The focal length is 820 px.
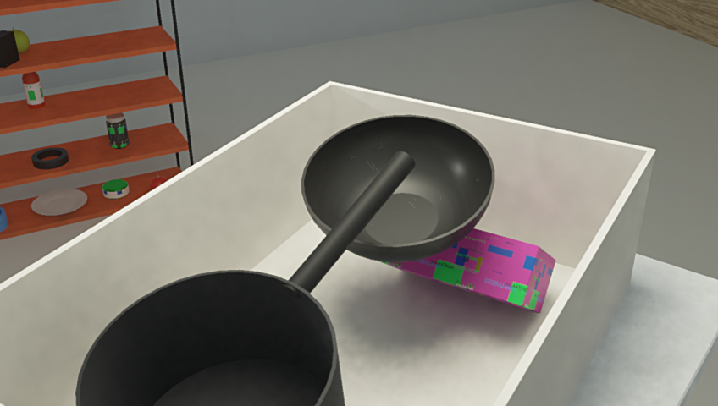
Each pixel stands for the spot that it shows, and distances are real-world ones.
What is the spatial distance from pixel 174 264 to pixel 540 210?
0.42 metres

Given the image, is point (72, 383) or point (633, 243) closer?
point (72, 383)

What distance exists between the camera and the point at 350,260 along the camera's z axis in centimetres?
98.0

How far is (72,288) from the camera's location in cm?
71.7

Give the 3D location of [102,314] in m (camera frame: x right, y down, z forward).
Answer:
(-0.237, 0.103, 0.760)

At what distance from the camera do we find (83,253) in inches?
28.28

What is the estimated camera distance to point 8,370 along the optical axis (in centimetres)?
67.6

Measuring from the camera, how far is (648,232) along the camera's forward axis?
2.58m

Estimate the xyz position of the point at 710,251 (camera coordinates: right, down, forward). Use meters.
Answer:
(1.061, 0.147, 2.477)

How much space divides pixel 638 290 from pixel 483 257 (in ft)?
0.72

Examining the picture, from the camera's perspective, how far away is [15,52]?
7.840 feet

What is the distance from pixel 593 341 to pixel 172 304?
40.7 centimetres

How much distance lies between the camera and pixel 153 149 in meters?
2.68

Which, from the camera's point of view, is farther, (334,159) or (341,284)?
(341,284)

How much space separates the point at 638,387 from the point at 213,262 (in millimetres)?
455

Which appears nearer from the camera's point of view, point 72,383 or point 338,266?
point 72,383

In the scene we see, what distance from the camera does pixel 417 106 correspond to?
38.38 inches
